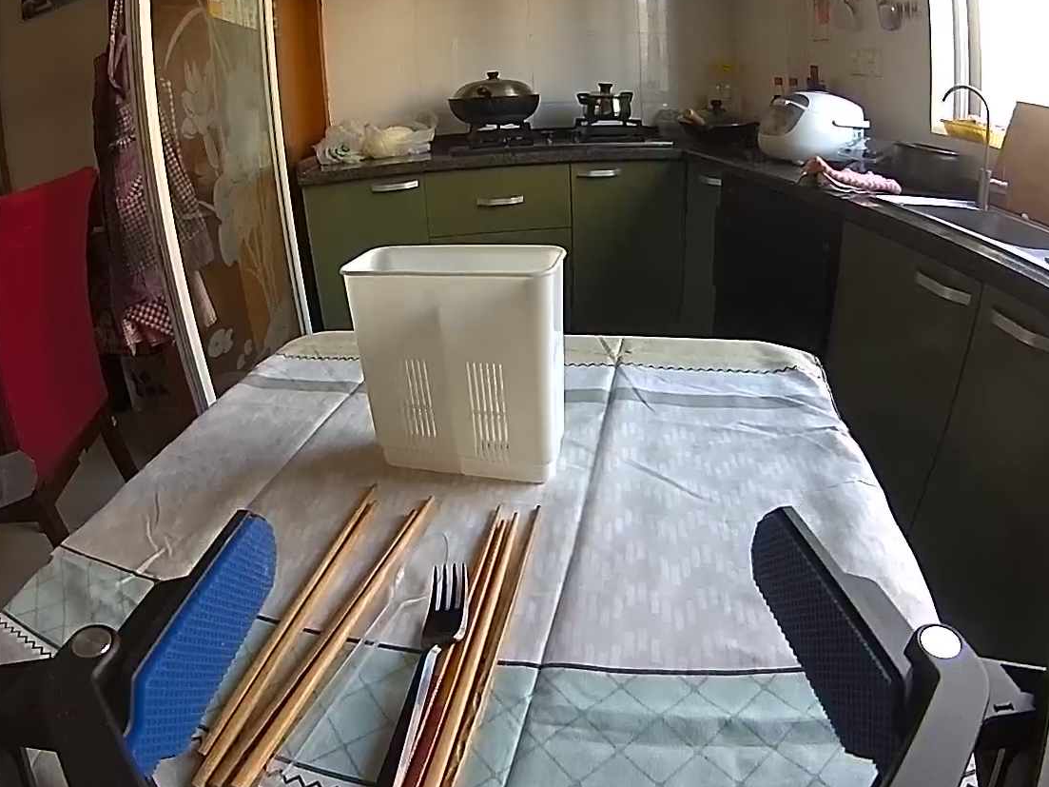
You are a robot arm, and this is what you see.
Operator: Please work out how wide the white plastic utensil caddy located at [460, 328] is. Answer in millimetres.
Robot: 140
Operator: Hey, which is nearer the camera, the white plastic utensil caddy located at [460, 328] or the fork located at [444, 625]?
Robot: fork
